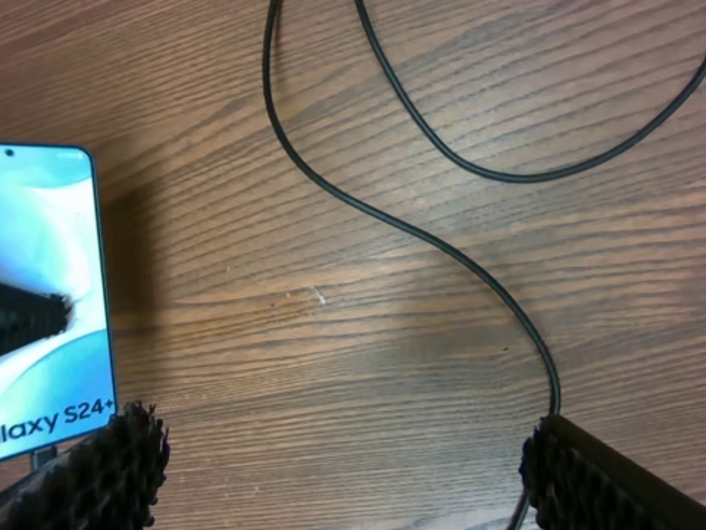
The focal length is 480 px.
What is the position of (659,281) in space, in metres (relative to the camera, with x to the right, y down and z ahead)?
(0.170, 0.009, 0.261)

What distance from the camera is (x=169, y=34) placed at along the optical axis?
12.55 inches

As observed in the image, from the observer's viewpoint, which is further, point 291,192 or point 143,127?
point 143,127

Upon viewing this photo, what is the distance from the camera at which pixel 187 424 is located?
0.32 m

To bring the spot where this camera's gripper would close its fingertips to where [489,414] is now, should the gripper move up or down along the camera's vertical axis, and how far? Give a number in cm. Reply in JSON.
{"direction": "down", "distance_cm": 5.4}

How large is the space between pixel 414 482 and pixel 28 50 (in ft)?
1.31

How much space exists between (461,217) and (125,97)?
24.1 centimetres

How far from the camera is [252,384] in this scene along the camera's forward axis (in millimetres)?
313

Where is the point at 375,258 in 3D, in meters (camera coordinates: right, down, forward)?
(0.014, -0.004, 0.294)

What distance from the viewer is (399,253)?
291 mm

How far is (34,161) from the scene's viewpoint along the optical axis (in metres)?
0.24

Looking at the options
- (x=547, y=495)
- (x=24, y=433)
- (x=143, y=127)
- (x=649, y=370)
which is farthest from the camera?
(x=143, y=127)

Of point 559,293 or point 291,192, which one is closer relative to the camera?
point 559,293

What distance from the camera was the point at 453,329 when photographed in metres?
0.28

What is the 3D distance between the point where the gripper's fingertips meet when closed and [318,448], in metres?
0.23

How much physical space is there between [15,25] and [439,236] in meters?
0.34

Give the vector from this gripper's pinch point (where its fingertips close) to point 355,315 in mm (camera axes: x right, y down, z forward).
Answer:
(1, -3, 203)

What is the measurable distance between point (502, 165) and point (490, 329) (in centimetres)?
9.6

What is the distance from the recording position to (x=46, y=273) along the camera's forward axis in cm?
24.6

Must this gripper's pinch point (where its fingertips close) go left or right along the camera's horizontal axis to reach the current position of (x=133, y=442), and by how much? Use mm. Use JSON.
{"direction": "left", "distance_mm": 38}

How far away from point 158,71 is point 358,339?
0.734ft

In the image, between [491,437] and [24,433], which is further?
[491,437]

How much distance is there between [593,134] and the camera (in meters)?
0.27

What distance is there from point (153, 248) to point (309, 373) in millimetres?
136

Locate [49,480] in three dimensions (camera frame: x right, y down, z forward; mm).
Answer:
(-42, 30, 66)

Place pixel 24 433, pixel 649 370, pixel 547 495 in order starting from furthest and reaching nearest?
pixel 649 370, pixel 24 433, pixel 547 495

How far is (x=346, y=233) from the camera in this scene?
0.975ft
